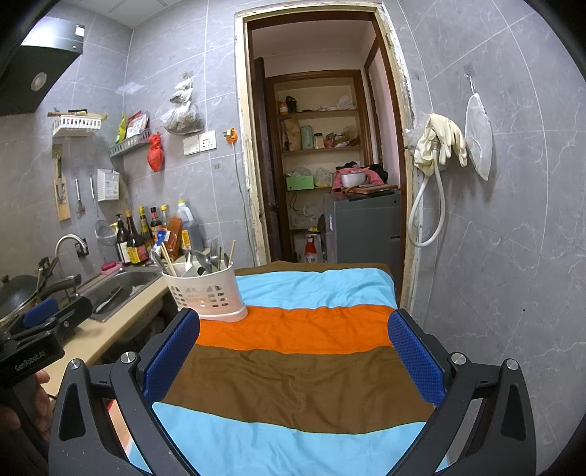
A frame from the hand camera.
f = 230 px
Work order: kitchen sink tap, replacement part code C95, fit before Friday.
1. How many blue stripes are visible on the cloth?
Two blue stripes are visible on the cloth.
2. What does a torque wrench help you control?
It helps you control how tightly a bolt or nut is turned.
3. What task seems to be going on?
A gripper is being held facing a cloth-covered table in a kitchen, but the exact task isn't clear yet.
4. Compute the norm of the vector from the utensil caddy at pixel (203,293) to pixel (354,377).
Around 33.9 cm.
5. Let me know the depth of the utensil caddy at pixel (203,293).
Around 44.9 cm.
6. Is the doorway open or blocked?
The doorway is open, with shelves visible through it.
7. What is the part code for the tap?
The part code is C95.
